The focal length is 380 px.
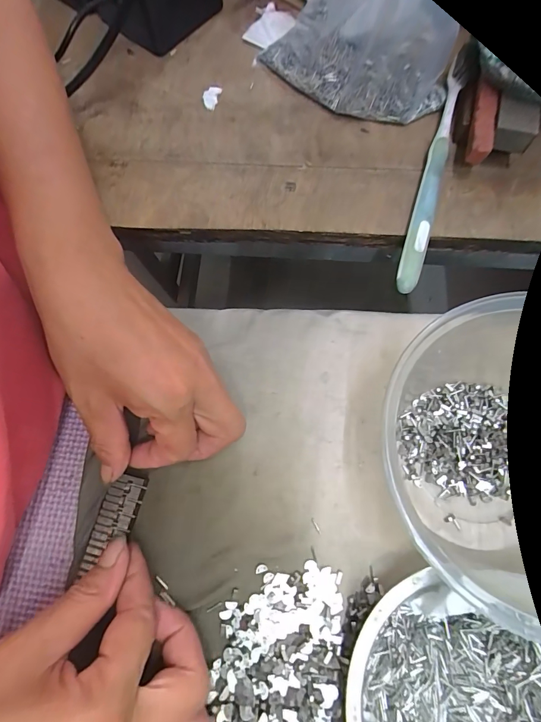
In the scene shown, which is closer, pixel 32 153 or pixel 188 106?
pixel 32 153

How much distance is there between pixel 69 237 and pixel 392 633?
10.27 inches

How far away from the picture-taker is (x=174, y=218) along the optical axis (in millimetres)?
252

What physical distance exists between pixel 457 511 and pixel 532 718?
0.096m

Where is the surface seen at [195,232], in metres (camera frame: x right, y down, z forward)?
(-0.050, -0.085, 0.253)

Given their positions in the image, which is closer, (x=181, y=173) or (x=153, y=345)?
(x=153, y=345)

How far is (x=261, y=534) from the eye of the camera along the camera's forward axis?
214mm

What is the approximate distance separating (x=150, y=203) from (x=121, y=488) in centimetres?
18.3

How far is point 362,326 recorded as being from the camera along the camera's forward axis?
0.260 meters

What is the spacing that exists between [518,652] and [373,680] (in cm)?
7.6

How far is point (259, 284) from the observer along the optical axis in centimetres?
37.5

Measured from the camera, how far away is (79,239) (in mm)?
188

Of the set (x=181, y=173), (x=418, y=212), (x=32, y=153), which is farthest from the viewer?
(x=181, y=173)

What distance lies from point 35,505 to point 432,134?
345 mm

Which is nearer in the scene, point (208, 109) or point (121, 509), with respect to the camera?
point (121, 509)

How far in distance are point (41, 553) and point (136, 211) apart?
217 millimetres

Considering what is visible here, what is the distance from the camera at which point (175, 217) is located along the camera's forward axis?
0.826 feet

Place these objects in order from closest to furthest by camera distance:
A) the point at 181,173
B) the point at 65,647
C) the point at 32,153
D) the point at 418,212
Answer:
the point at 65,647
the point at 32,153
the point at 418,212
the point at 181,173

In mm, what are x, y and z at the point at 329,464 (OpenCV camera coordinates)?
(35, 61, 225)

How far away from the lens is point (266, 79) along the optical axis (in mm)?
284

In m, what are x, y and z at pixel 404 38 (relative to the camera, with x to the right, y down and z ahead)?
(0.088, -0.211, 0.250)

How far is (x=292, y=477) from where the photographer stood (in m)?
0.222

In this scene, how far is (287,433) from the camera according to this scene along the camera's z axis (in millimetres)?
231
